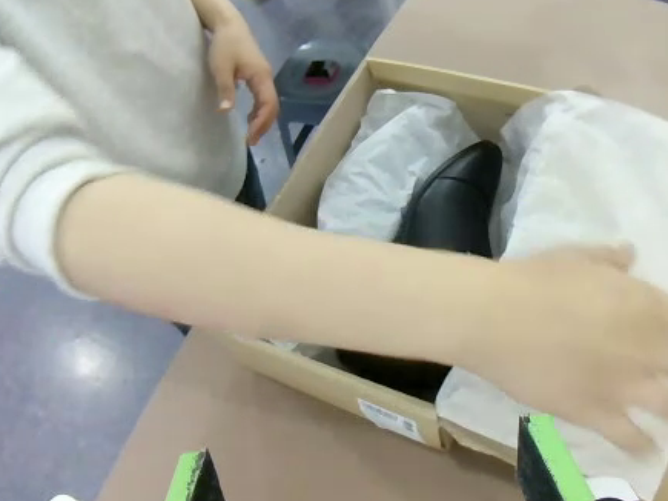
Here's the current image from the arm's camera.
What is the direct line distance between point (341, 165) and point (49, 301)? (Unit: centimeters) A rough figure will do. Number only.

179

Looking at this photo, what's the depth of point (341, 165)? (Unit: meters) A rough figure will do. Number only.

0.54

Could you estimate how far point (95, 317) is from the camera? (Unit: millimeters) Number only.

1845

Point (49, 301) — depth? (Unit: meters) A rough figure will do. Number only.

1.93

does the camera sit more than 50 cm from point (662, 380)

No

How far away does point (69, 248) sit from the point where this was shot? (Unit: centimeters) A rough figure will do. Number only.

31

